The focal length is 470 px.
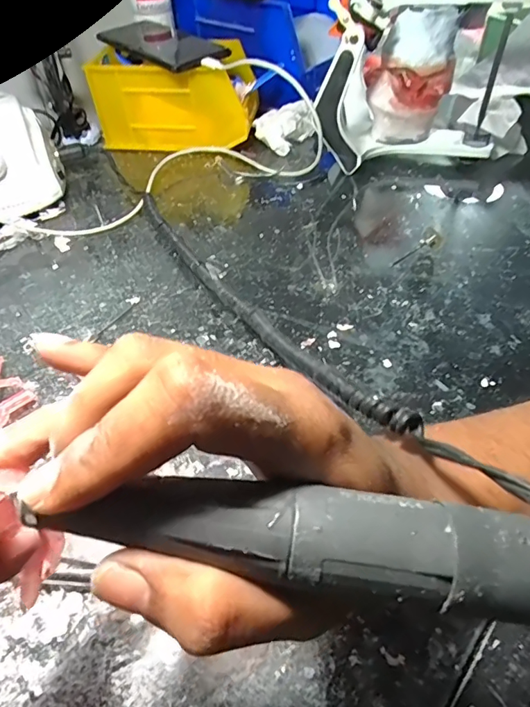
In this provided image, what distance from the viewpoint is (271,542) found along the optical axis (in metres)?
0.115

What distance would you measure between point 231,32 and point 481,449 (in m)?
0.597

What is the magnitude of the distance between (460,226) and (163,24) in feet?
1.466

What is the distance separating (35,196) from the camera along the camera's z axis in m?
0.443

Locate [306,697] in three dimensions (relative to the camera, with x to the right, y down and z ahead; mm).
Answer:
(17, 143, 196)

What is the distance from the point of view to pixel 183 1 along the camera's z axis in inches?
23.55

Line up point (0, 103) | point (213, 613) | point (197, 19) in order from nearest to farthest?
point (213, 613)
point (0, 103)
point (197, 19)

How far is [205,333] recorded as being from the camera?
34.4cm

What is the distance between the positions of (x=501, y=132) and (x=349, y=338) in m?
0.313

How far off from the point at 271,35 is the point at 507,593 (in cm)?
61.2

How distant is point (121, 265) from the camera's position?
0.404 metres

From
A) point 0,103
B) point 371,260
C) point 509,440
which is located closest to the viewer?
point 509,440

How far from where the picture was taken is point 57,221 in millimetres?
451

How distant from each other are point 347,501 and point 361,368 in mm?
201

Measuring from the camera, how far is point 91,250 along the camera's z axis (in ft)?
1.374

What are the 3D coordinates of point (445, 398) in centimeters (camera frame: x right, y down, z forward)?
(11.4, 2.9, 29.9)

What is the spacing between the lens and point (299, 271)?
39.0 centimetres

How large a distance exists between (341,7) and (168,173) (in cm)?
22.6

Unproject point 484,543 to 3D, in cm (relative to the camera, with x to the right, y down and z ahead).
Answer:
(5.4, 4.7, 11.6)

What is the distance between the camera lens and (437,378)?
0.311 m

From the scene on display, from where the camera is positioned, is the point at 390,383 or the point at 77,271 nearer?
the point at 390,383

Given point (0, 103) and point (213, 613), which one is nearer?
point (213, 613)

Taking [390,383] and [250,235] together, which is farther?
[250,235]
